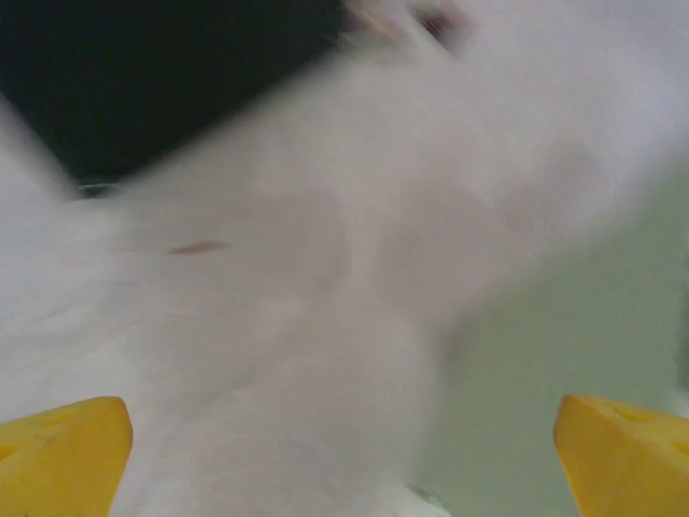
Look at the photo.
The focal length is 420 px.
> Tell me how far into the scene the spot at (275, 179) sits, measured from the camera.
380 mm
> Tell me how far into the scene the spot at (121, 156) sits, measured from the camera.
325 mm
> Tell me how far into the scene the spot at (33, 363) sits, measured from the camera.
305 mm
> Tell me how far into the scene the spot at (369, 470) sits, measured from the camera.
297 mm
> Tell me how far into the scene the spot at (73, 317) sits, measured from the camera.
320 mm
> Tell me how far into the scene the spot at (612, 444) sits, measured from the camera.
76 mm
